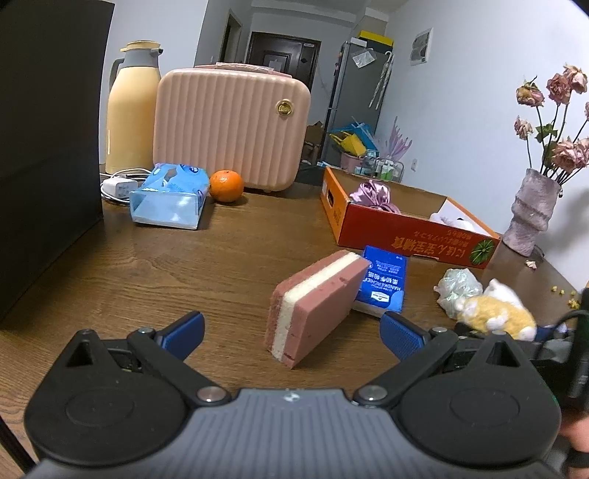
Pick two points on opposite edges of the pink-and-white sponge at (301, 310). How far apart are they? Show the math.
True size: about 11.6 cm
Endpoints: (266, 345), (359, 255)
Size in the image = sqrt((359 - 266)^2 + (345 - 255)^2) = 129 px
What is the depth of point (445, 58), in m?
1.374
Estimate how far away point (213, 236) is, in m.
0.374
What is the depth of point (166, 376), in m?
0.065
